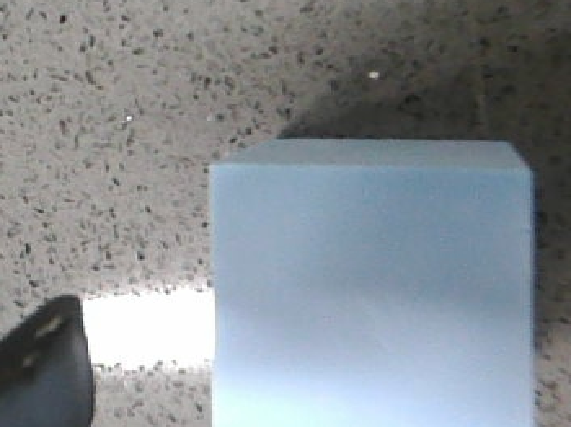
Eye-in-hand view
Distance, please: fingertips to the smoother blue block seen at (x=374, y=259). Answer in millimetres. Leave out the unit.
34
